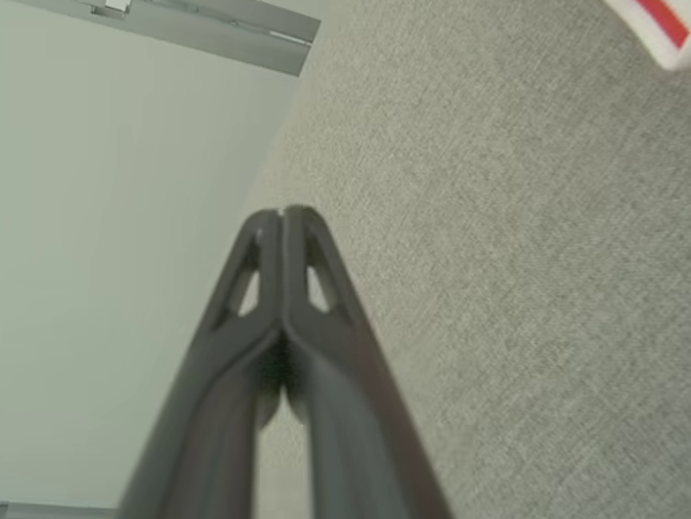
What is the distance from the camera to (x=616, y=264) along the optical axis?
17.5cm

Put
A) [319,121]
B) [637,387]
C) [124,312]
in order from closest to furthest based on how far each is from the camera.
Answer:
[637,387], [319,121], [124,312]

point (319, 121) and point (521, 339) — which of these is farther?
point (319, 121)

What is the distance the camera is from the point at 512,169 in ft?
0.689

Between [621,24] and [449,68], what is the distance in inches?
2.89

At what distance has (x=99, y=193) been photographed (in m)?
0.769

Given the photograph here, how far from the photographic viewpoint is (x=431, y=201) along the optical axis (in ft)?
0.799

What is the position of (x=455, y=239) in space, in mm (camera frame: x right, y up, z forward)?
(36, 7, 229)

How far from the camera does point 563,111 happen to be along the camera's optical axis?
195mm

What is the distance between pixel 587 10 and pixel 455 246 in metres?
0.083

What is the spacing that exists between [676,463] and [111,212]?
73.3 centimetres

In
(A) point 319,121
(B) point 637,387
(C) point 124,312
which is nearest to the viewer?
(B) point 637,387

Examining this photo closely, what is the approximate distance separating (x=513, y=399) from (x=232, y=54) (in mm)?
592

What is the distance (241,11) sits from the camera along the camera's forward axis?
2.223 feet

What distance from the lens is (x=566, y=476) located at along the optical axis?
18.3 cm

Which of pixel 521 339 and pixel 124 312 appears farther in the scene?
pixel 124 312

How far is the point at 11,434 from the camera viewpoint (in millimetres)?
1000

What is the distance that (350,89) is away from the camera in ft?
1.047

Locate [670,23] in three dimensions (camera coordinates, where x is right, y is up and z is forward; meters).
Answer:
(0.065, 0.047, 0.136)

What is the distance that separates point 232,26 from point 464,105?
1.697ft

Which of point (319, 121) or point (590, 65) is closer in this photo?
point (590, 65)

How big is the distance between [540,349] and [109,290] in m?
0.770

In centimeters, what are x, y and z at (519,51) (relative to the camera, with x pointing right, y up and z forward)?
(5.5, 6.6, 21.4)
